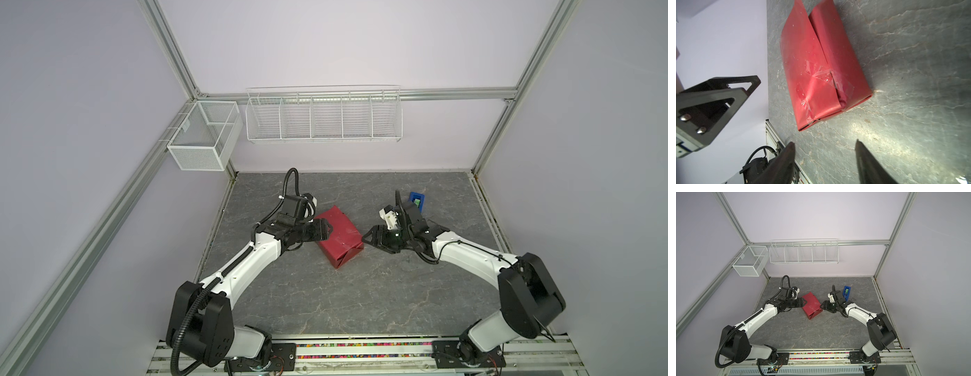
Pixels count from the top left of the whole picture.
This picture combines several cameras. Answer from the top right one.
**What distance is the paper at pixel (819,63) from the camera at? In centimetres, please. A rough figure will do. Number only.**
14

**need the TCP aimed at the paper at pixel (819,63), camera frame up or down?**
up

